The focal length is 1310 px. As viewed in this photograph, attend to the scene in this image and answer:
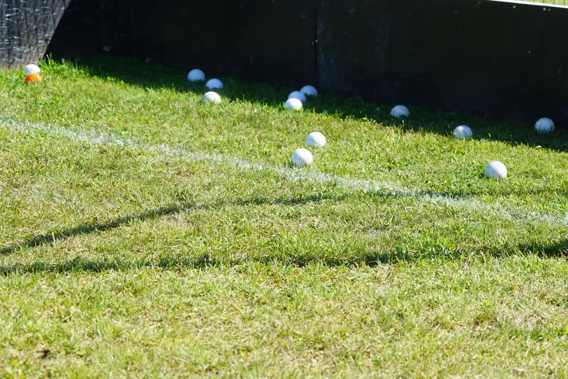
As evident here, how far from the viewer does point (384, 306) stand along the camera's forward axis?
24.5ft

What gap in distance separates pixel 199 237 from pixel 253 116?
18.9ft

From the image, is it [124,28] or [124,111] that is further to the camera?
[124,28]

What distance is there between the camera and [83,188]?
10758mm

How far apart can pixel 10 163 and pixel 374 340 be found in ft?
18.3

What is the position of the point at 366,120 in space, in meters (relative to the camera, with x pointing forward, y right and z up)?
(14.80, 0.93, 0.78)

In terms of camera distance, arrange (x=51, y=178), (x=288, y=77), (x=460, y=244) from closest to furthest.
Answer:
(x=460, y=244)
(x=51, y=178)
(x=288, y=77)

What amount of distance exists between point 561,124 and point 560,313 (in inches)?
285

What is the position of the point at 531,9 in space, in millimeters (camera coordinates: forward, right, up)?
(14039, 2640, 1922)

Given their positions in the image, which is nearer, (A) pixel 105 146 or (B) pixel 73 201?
(B) pixel 73 201

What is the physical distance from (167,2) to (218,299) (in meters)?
11.9

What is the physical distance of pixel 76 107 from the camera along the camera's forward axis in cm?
1477

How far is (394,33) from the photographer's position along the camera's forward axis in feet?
51.7

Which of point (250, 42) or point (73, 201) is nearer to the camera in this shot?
point (73, 201)

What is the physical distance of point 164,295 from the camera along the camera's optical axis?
761 centimetres

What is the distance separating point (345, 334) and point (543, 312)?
1231mm

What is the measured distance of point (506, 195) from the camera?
35.2 feet

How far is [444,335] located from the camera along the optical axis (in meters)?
6.96

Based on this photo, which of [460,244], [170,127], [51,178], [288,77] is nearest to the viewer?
[460,244]

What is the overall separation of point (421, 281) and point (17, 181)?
167 inches

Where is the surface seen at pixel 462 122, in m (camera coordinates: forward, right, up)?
(14.77, 2.01, 0.75)

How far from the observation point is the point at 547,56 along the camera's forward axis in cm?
1414

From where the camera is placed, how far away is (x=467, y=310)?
7402 mm
